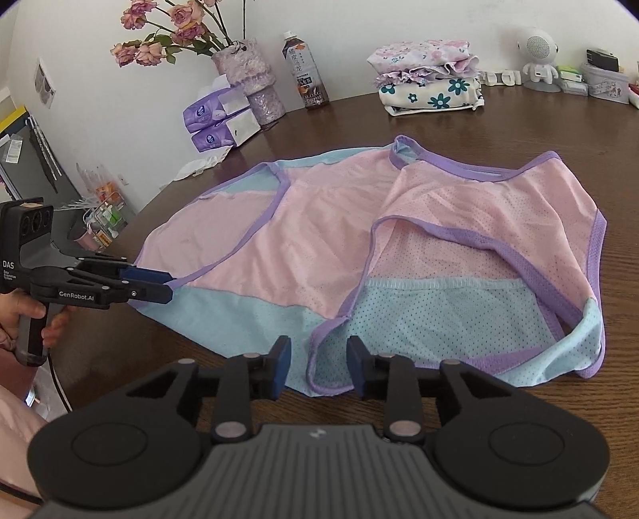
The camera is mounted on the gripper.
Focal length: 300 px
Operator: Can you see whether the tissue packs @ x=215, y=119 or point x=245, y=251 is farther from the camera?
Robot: The tissue packs @ x=215, y=119 sits farther back.
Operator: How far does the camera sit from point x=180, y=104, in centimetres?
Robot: 88 centimetres from the camera.
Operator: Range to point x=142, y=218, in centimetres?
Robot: It's about 55 centimetres away.
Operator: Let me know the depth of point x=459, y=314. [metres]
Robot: Close to 0.16 metres.
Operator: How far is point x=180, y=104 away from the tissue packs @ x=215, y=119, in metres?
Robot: approx 0.49 metres
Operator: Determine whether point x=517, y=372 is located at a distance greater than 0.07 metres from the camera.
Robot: Yes
